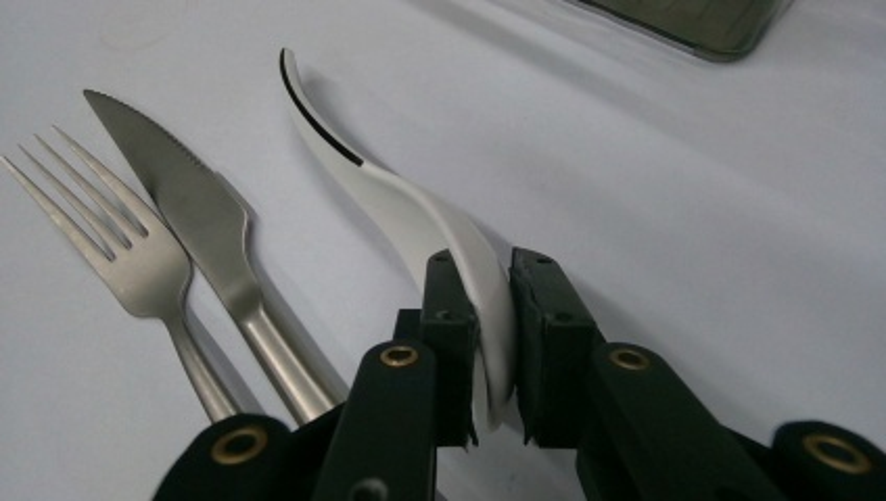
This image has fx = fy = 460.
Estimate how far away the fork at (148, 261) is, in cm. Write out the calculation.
Actual size: about 2.3 cm
Endpoints: (112, 291), (175, 240)
Size in the image = sqrt((175 - 112)^2 + (291 - 240)^2) = 81 px
Distance = focal length * actual size / size in the image = 460 * 2.3 / 81 = 13.1 cm
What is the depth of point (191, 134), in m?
0.158
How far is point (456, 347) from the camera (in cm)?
7.1
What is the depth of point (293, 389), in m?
0.112
